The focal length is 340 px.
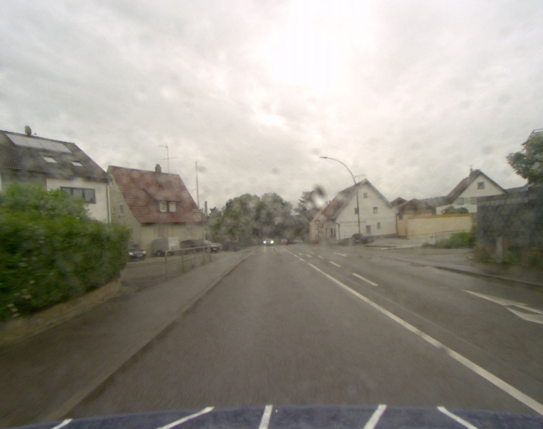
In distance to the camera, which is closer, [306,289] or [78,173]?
[306,289]

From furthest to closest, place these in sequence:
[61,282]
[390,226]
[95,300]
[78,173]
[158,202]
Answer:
[390,226], [158,202], [78,173], [95,300], [61,282]

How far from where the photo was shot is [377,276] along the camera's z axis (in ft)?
41.3

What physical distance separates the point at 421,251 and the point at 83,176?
2763 cm

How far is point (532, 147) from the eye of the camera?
12859 mm

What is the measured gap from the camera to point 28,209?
23.6 feet

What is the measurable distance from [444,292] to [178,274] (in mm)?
10338

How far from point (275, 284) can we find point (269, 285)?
19 centimetres

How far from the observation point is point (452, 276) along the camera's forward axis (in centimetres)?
1215

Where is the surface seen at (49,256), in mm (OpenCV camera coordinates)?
(-3418, 653, 5108)

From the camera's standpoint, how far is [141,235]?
108 ft

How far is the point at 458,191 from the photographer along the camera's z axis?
61.4 meters

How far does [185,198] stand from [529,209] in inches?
1372

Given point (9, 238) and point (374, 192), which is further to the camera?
point (374, 192)

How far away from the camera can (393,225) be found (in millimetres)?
55643

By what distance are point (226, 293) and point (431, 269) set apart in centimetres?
969

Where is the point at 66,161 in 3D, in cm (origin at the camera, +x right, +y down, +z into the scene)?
(-1818, -464, 3007)

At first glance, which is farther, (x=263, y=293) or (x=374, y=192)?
(x=374, y=192)

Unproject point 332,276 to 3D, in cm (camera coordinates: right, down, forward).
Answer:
(237, 244, 1287)

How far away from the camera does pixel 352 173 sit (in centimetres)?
3563

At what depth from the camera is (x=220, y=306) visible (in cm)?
777

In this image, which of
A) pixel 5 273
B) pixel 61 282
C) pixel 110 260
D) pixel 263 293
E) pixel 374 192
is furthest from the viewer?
pixel 374 192

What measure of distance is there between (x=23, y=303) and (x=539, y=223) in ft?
45.5
